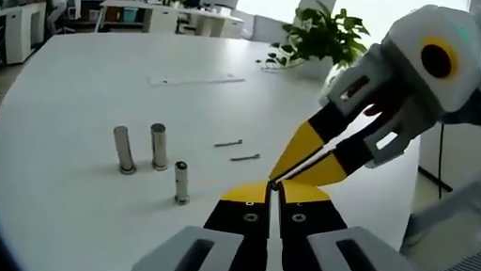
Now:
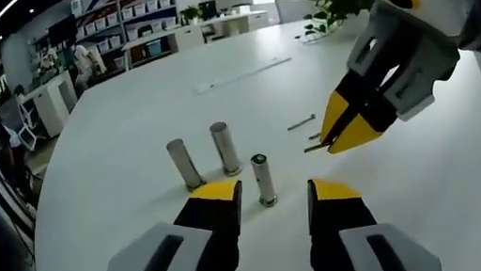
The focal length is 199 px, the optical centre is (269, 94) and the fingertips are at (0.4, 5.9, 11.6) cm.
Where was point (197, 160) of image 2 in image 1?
[133, 148]
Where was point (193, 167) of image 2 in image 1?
[130, 154]
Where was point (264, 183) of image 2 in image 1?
[182, 185]
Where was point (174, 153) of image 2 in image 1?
[117, 138]
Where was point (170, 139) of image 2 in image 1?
[117, 124]
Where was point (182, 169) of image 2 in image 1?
[121, 153]
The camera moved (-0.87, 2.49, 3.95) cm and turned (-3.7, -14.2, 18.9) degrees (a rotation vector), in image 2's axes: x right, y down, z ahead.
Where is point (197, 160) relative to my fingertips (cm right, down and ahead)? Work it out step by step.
In image 1: (133, 148)
Lens distortion: too large to triangulate
Depth by eye ≈ 24.4 cm
Right of the camera ≈ -9.7 cm
Down from the camera ≈ 8.9 cm
Offset = (right, down, depth) - fingertips = (-9.7, 8.9, 24.4) - (0.4, 5.9, 11.6) = (-10.1, 3.0, 12.8) cm
Between the fingers? no
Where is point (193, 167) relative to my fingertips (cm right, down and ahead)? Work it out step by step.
In image 1: (130, 154)
Lens distortion: too large to triangulate
Depth by eye ≈ 19.4 cm
Right of the camera ≈ -8.2 cm
Down from the camera ≈ 8.0 cm
Offset = (right, down, depth) - fingertips = (-8.2, 8.0, 19.4) - (0.4, 5.9, 11.6) = (-8.6, 2.1, 7.8) cm
Between the fingers? no
